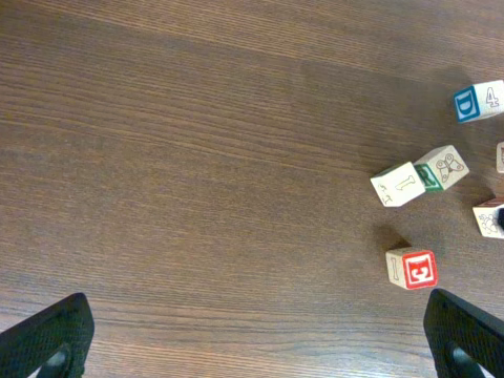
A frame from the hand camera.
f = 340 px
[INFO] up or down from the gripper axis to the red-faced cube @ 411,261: down
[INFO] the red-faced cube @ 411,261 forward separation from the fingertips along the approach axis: 16.7 cm
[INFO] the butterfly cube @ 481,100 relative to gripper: right: 20.2 cm, then up: 0.9 cm, then forward: 24.4 cm
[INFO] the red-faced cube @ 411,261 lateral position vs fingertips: right: 13.0 cm
